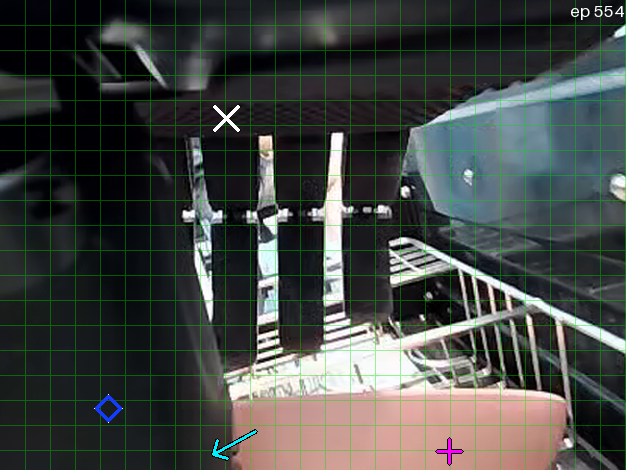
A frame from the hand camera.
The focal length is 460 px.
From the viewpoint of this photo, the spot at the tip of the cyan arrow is 6.3 centimeters away.
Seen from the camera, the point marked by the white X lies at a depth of 7.9 centimeters.
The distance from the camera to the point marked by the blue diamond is 5.0 centimeters.
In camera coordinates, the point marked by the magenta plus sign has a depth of 12.7 centimeters.
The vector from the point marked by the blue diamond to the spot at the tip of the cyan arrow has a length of 2.0 centimeters.
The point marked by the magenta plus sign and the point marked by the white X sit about 10.5 centimeters from each other.
